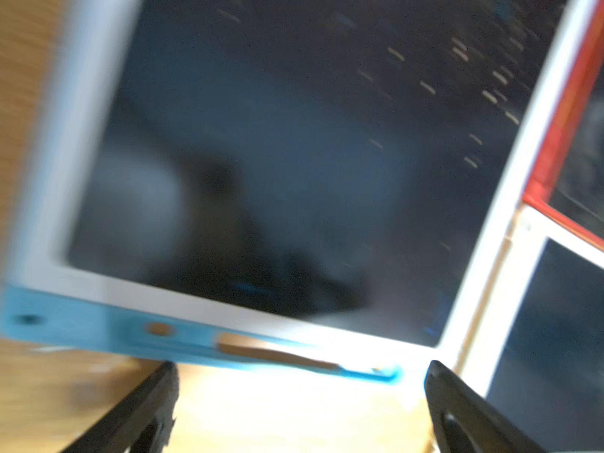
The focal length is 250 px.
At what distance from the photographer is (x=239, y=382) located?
10.3 centimetres

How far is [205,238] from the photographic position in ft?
0.289

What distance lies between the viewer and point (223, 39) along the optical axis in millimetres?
79

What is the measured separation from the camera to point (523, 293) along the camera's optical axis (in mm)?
152

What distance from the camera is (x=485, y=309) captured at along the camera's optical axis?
0.480ft

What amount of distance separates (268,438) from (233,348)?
4.8cm

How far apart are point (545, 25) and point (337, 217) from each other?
13.3cm

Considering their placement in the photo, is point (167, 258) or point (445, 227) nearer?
point (167, 258)

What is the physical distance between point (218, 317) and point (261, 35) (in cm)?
9.3

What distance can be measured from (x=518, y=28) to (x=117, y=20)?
0.525 ft

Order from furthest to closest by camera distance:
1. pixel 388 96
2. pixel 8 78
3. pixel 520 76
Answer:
pixel 520 76, pixel 388 96, pixel 8 78

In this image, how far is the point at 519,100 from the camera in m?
0.126

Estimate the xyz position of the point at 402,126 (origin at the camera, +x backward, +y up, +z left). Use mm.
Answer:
(-106, 38, -41)

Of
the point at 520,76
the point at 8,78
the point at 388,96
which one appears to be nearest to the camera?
the point at 8,78

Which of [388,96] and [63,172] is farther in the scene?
[388,96]

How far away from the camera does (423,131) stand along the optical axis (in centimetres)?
11.0

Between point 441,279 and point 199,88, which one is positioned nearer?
point 199,88

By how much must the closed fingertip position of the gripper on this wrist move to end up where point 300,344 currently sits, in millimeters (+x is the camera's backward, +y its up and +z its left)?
(-13, 4, -2)

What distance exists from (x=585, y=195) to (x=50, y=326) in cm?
26.6

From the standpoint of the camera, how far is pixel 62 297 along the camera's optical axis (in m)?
0.076

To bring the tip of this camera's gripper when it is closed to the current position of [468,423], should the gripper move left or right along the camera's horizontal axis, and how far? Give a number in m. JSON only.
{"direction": "right", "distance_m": 0.047}

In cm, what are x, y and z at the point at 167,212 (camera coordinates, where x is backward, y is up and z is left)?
(-8.2, 0.4, 4.4)

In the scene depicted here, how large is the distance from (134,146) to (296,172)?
0.053 meters

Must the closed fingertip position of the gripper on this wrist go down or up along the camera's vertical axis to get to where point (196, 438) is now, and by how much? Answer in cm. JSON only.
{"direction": "down", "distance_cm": 3.0}

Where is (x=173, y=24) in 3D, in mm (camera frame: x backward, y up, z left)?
(-74, 56, 38)

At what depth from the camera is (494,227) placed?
5.34 inches

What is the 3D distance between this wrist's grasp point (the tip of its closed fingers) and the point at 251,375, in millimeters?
21
